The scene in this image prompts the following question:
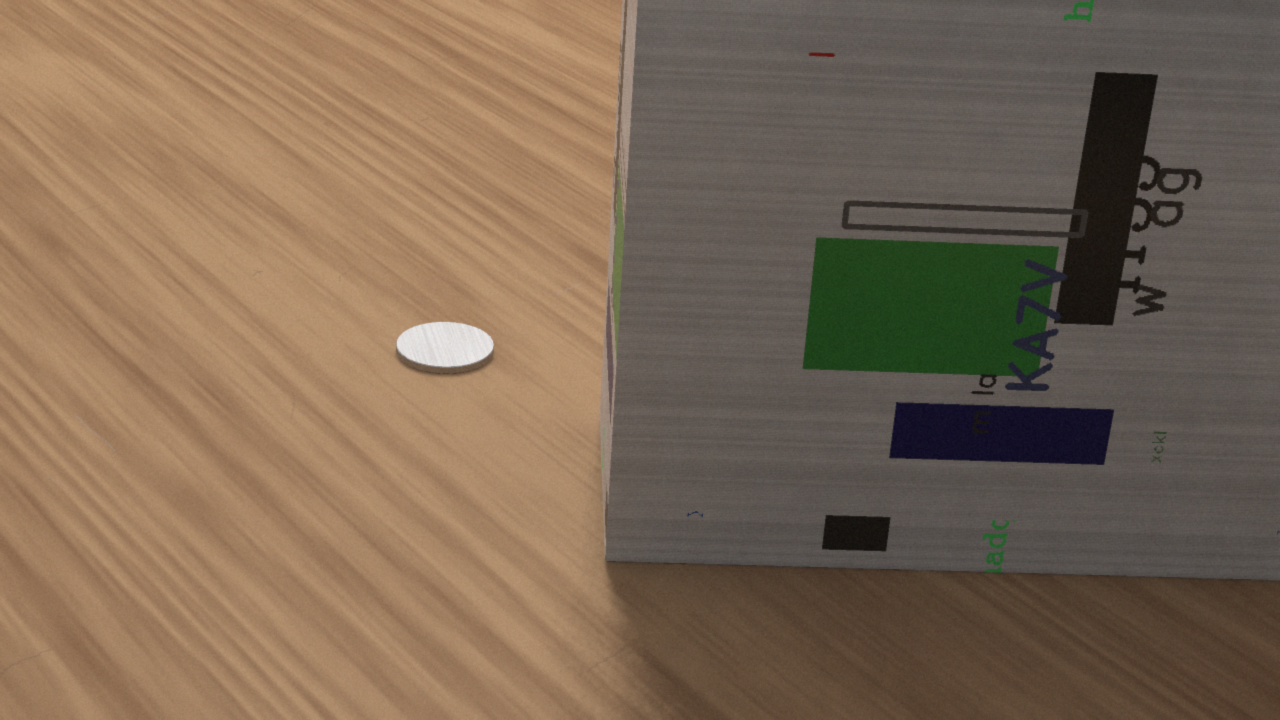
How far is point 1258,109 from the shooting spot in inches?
15.39

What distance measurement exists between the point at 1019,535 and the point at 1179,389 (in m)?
0.044

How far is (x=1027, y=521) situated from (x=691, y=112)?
0.373 feet

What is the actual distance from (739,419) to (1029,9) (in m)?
0.098

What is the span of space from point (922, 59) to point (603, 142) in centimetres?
26.0

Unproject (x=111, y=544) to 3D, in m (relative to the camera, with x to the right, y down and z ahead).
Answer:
(-0.107, 0.037, 0.429)

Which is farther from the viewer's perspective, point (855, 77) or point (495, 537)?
point (495, 537)

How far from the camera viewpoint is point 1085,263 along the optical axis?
405 millimetres

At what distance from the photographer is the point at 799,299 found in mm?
406

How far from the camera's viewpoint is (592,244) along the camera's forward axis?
571 mm

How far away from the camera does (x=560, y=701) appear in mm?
391

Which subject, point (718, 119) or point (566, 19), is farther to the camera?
point (566, 19)

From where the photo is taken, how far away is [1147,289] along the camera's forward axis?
408mm

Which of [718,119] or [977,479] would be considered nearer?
[718,119]

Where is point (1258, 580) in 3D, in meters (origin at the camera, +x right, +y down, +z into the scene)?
(0.129, 0.046, 0.441)

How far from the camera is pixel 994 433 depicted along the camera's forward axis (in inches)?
16.60

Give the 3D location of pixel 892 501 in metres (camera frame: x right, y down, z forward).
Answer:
(0.051, 0.029, 0.428)

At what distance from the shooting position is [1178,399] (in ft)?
1.376

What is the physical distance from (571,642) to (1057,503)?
4.08 inches

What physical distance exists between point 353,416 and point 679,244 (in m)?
0.114

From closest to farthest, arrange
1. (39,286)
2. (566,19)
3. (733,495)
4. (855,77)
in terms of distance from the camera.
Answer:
(855,77) < (733,495) < (39,286) < (566,19)

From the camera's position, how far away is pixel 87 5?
72.0 centimetres

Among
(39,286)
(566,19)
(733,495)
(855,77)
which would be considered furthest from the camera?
(566,19)
